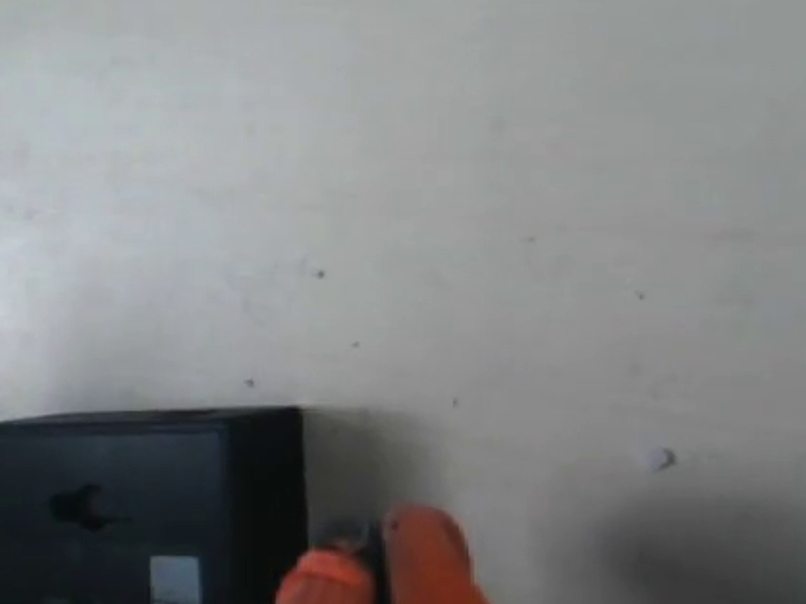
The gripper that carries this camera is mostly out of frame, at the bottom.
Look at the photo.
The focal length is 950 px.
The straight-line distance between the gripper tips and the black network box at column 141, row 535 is 43 millimeters.
